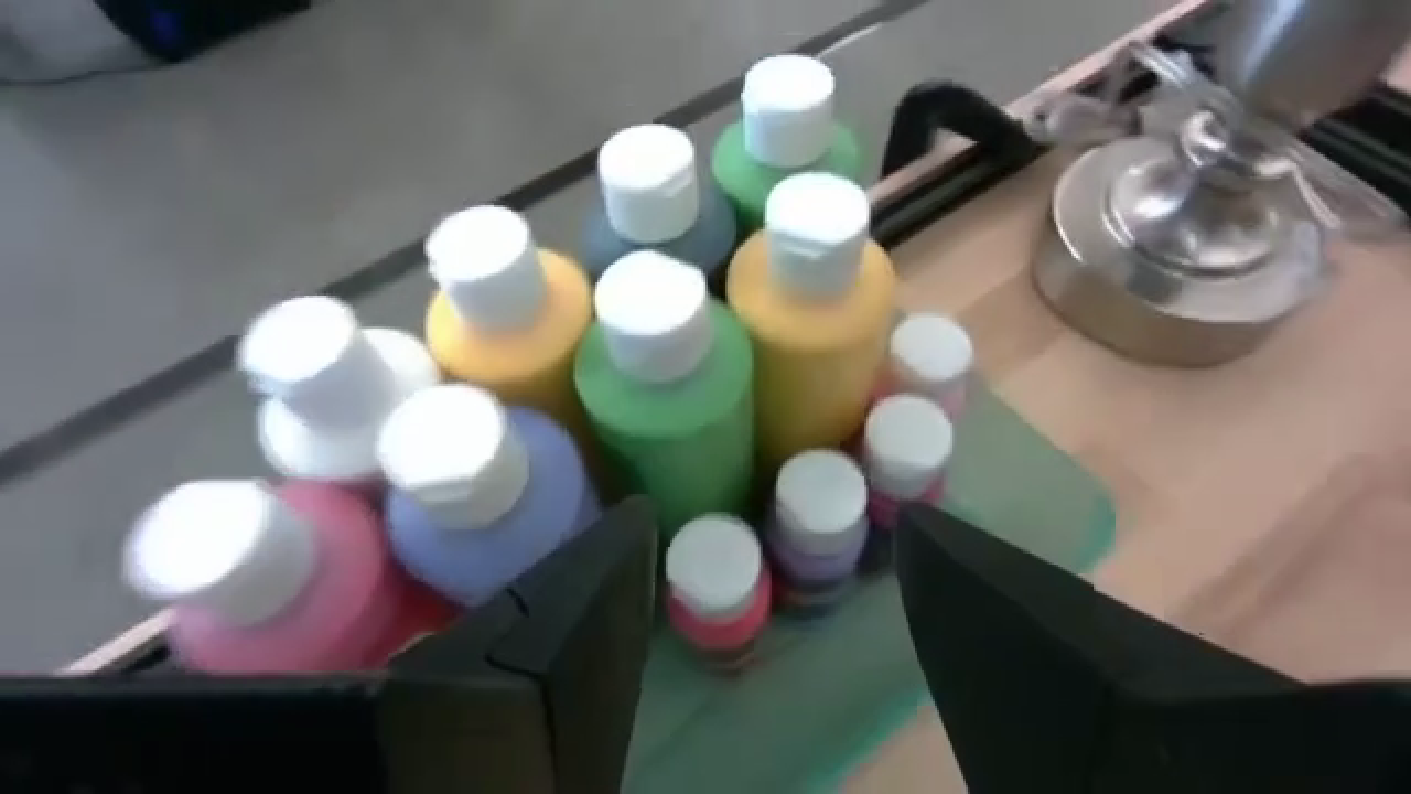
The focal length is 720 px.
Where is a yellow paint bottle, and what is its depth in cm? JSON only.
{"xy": [810, 287], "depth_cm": 19.9}
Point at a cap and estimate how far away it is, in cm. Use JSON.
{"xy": [223, 543], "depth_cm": 14.7}
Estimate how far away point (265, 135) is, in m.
1.85
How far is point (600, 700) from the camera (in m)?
0.07
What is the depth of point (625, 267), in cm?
18.1
